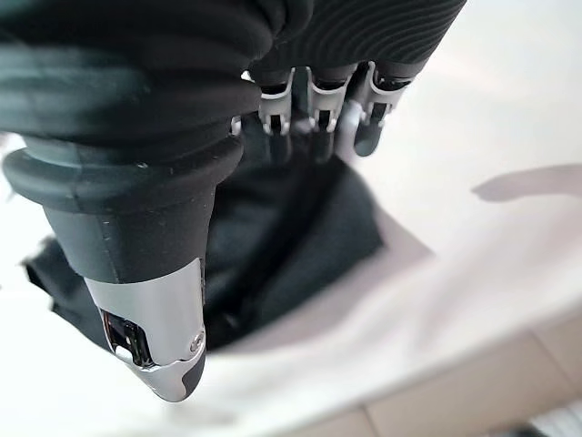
3D dist pixel (549, 219) to pixel (321, 113)	247 mm
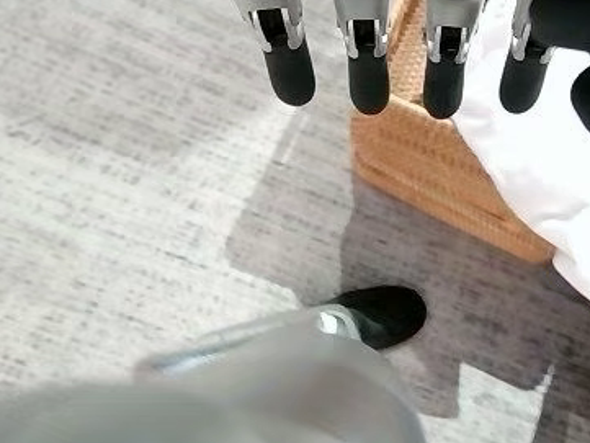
3D dist pixel (464, 334) to pixel (58, 296)	432 mm
